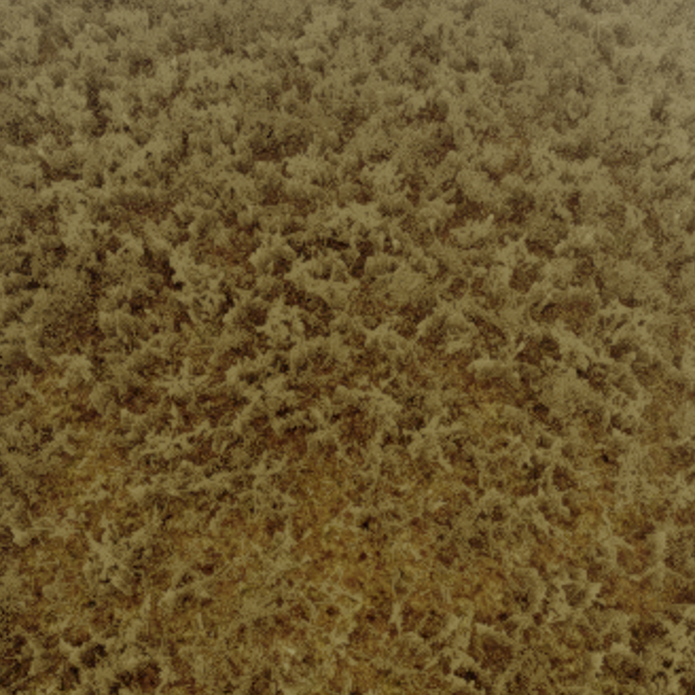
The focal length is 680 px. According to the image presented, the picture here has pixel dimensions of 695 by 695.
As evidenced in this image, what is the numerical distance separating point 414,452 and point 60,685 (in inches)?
140

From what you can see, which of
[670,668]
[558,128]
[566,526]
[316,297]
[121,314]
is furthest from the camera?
[558,128]

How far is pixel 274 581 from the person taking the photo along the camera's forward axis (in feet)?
20.3

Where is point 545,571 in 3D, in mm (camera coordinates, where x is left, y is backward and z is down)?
(-1841, -6675, 1980)

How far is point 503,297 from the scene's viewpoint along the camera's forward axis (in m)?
7.54

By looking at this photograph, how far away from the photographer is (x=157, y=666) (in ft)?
19.7

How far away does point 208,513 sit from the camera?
22.5ft

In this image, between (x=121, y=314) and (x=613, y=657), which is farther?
(x=121, y=314)

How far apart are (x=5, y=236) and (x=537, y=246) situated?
6194 millimetres

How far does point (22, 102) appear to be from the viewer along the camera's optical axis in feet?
27.3

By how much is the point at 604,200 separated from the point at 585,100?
1.39 m

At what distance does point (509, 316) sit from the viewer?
7210 millimetres

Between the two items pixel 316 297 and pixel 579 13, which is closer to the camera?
pixel 316 297

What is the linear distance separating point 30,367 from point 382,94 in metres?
5.34

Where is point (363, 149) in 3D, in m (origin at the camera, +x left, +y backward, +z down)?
(-0.21, -8.30, -2.55)

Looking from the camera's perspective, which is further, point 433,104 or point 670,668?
point 433,104

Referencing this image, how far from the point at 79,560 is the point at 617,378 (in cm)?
551

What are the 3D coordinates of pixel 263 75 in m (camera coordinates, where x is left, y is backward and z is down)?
(1.16, -8.93, -3.81)

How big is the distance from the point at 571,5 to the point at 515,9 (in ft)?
3.78

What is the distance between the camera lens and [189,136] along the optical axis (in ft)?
27.3

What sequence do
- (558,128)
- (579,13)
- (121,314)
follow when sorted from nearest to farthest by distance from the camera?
(121,314), (558,128), (579,13)

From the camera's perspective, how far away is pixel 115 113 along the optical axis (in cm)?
840

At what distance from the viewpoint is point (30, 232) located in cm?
768
